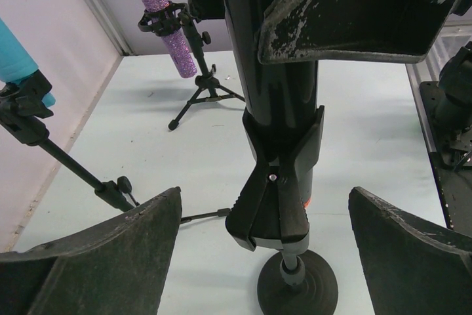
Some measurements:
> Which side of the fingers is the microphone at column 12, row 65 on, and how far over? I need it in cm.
It's 22cm to the left.
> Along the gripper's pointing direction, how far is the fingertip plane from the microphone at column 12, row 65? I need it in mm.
About 139mm, forward only.
